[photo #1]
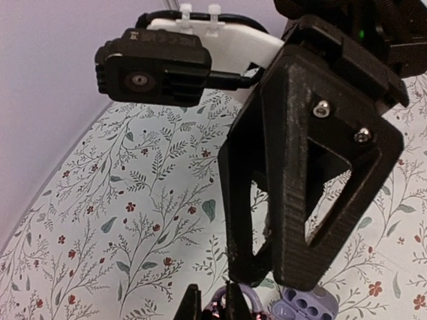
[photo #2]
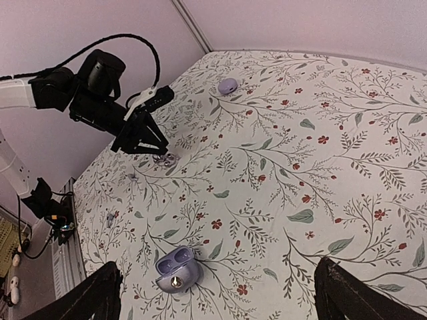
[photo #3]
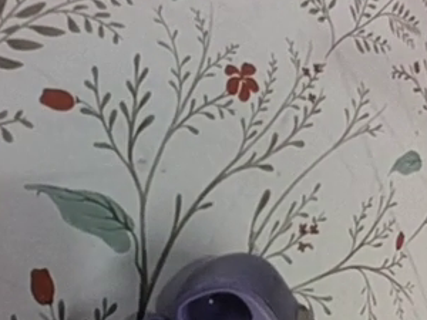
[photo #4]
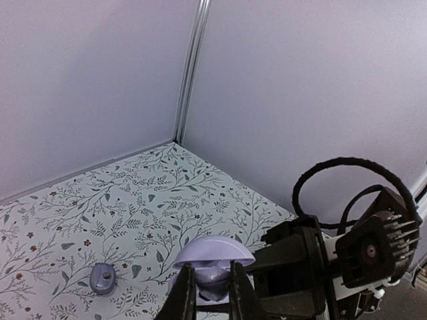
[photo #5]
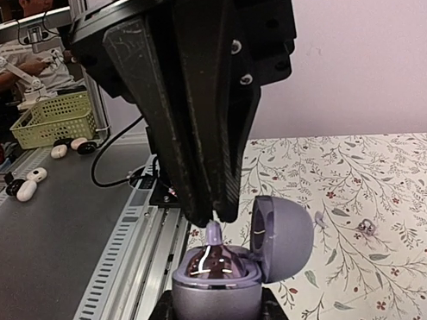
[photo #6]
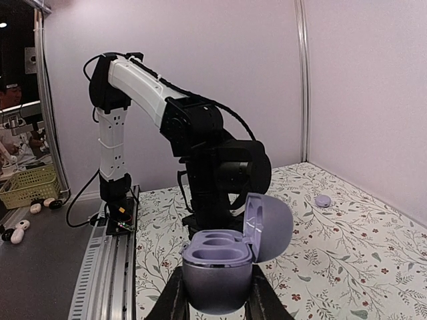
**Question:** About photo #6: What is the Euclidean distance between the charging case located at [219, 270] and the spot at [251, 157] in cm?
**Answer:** The distance of the charging case located at [219, 270] from the spot at [251, 157] is about 20.5 cm.

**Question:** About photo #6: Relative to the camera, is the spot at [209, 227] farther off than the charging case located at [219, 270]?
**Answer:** yes

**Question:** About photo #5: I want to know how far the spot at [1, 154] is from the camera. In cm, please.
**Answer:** From the look of it, the spot at [1, 154] is 111.9 cm from the camera.

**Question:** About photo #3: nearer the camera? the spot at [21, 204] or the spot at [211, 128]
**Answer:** Comparing the spot at [21, 204] with the spot at [211, 128], the nearer to the camera is the spot at [21, 204].

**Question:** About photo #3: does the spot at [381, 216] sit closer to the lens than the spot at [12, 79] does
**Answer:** no

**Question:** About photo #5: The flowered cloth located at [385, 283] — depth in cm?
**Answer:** The flowered cloth located at [385, 283] is at a depth of 32.8 cm.

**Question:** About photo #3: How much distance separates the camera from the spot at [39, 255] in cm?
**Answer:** From where the picture was taken, the spot at [39, 255] is about 11.6 cm away.

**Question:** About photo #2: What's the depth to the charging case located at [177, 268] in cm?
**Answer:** From where the picture was taken, the charging case located at [177, 268] is about 26.2 cm away.

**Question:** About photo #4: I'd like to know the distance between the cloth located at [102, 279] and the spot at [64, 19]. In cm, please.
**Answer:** The real-world distance between the cloth located at [102, 279] and the spot at [64, 19] is approximately 55.5 cm.

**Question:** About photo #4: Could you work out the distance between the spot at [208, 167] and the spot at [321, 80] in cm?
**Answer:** Measured point to point, the spot at [208, 167] and the spot at [321, 80] are 45.7 cm apart.

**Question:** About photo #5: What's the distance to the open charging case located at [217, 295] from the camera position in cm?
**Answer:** The z-distance from the camera to the open charging case located at [217, 295] is 7.7 cm.

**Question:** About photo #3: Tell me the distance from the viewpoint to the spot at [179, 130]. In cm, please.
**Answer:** The spot at [179, 130] appears at a camera distance of 14.4 cm.

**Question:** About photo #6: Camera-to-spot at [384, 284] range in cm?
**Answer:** The z-distance from the camera to the spot at [384, 284] is 29.9 cm.

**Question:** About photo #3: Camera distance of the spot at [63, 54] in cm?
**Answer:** The estimated depth of the spot at [63, 54] from the camera is 12.7 cm.

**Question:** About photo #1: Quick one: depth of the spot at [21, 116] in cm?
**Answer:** Along the camera's viewing axis, the spot at [21, 116] is 39.9 cm out.

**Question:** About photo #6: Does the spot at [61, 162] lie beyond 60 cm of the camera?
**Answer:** yes

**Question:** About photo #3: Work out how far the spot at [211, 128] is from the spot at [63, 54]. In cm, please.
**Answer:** The direct distance between the spot at [211, 128] and the spot at [63, 54] works out to 5.0 cm.

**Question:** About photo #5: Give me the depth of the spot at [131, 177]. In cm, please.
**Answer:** The camera is separated from the spot at [131, 177] by 61.6 cm.

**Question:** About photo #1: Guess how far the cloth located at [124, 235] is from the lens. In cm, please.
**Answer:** The cloth located at [124, 235] sits 34.3 cm from the camera.

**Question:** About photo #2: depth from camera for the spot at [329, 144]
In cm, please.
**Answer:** From the lens, the spot at [329, 144] is about 30.2 cm away.

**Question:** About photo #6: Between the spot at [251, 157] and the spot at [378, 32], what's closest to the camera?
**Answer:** Between the spot at [251, 157] and the spot at [378, 32], the one that comes first in depth is the spot at [251, 157].

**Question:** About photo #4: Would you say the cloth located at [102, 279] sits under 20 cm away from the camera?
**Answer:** no

